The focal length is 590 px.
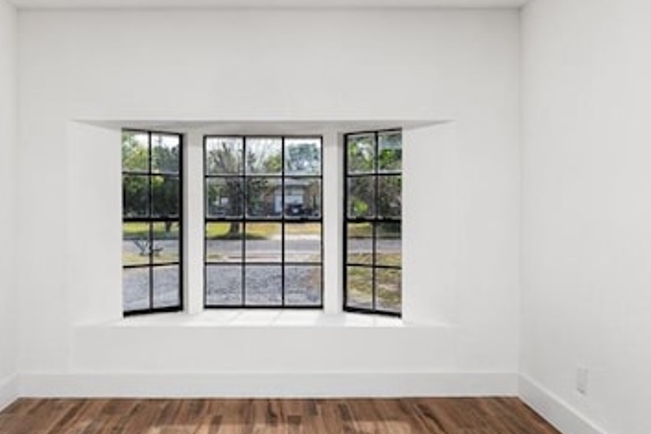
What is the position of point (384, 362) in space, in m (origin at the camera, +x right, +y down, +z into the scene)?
(0.36, 0.92, 3.82)

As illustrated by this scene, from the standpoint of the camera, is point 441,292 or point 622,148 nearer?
point 622,148

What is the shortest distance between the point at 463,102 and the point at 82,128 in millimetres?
2405

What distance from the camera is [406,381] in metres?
3.80

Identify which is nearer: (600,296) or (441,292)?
(600,296)

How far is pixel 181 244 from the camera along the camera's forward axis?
4.34m

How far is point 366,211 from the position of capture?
438 cm

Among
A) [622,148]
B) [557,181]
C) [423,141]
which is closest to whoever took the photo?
[622,148]

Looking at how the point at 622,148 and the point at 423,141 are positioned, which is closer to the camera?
the point at 622,148

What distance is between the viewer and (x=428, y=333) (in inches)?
151

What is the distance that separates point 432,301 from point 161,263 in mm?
1917

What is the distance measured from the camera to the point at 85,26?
3.53m

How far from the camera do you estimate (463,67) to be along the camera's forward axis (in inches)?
149

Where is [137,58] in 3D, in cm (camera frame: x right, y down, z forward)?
(-117, -99, 357)

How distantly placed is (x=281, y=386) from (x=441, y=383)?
1.00 meters

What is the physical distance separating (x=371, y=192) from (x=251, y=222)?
0.91 metres

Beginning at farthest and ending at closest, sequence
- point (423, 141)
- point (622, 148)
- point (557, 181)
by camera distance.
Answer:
point (423, 141) → point (557, 181) → point (622, 148)

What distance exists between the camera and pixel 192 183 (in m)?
4.30

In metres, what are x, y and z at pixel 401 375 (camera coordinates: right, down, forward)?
(0.46, 0.99, 3.80)

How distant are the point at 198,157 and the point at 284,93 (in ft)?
3.25

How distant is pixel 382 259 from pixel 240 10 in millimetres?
1959

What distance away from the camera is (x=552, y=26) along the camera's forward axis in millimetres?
3375

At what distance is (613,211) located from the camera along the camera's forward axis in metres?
2.84
